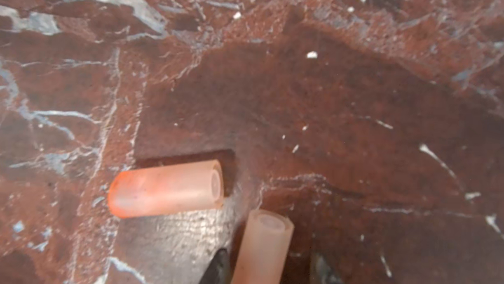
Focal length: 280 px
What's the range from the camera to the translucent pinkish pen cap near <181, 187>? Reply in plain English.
Looking through the camera, the translucent pinkish pen cap near <181, 187> is about 3.7 in away.
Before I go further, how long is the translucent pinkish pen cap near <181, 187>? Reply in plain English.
Taking its longest dimension, the translucent pinkish pen cap near <181, 187> measures about 1.5 in.
